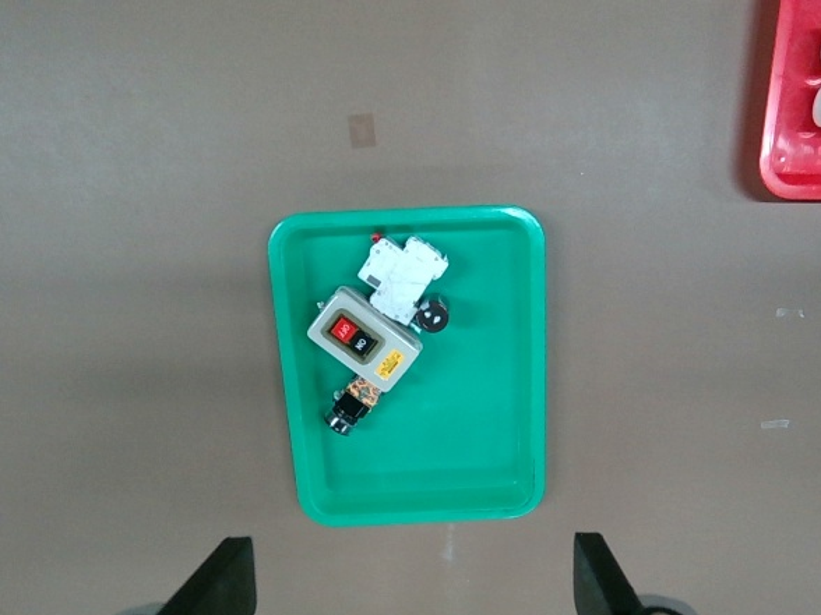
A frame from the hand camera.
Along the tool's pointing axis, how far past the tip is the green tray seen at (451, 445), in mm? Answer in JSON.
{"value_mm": 428}
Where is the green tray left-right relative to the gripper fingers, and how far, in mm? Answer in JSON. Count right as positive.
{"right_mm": 10}
